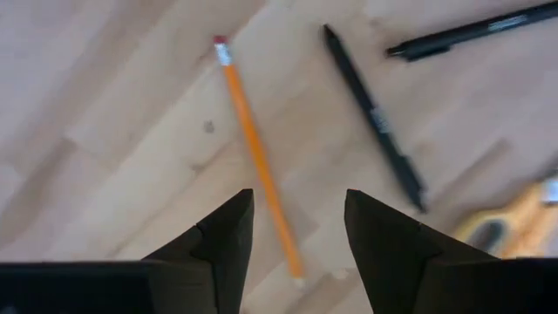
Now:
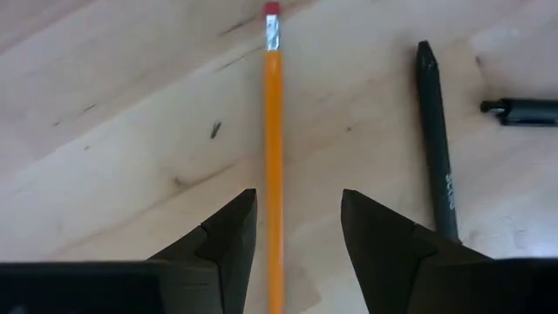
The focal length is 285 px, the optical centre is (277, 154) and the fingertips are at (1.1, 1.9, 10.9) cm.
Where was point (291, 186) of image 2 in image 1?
[269, 151]
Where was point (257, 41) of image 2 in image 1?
[217, 62]
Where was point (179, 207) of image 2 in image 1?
[201, 185]
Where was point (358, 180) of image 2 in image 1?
[314, 132]
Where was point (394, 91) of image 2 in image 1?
[319, 62]
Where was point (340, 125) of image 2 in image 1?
[289, 98]
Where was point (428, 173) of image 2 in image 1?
[363, 113]
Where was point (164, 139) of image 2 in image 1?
[179, 141]
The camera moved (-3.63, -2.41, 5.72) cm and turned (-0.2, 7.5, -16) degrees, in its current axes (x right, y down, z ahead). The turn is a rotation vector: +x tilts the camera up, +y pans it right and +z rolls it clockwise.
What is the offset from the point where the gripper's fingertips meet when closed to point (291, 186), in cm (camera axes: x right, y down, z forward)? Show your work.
In image 1: (269, 151)
Lens distortion: small
With the camera's turn undone = (269, 151) rotated by (0.2, -7.5, 16) degrees = (233, 143)
Shift in x = 233 − 291 = -58 px
Pixels from centre = 233 − 277 = -44 px
Depth = (focal length × move right − pixels from centre × move ahead) / shift = (285 × (-3.63) − (-44) × 5.72) / (-58) = (-1034.55 − (-251.68)) / (-58) = -782.87 / (-58) = 13.5 cm
Right of the camera = (x − centre x) × depth / focal length = (291 − 277) × 13.5 / 285 = 0.7 cm
Down from the camera = (y − centre y) × depth / focal length = (186 − 154) × 13.5 / 285 = 1.5 cm
Offset = (right, down, depth) − fingertips = (0.7, 1.5, 13.5) − (1.1, 1.9, 10.9) = (-0.4, -0.4, 2.6) cm
Between the fingers? no
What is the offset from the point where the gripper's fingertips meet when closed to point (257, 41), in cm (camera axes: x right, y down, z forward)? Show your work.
In image 1: (217, 62)
Lens distortion: small
With the camera's turn undone = (217, 62) rotated by (0.2, -7.5, 16) degrees = (206, 39)
Shift in x = 206 − 257 = -51 px
Pixels from centre = 206 − 277 = -71 px
Depth = (focal length × move right − pixels from centre × move ahead) / shift = (285 × (-3.63) − (-71) × 5.72) / (-51) = (-1034.55 − (-406.12)) / (-51) = -628.43 / (-51) = 12.3 cm
Right of the camera = (x − centre x) × depth / focal length = (257 − 277) × 12.3 / 285 = -0.9 cm
Down from the camera = (y − centre y) × depth / focal length = (41 − 154) × 12.3 / 285 = -4.9 cm
Offset = (right, down, depth) − fingertips = (-0.9, -4.9, 12.3) − (1.1, 1.9, 10.9) = (-2.0, -6.8, 1.4) cm
Between the fingers? no
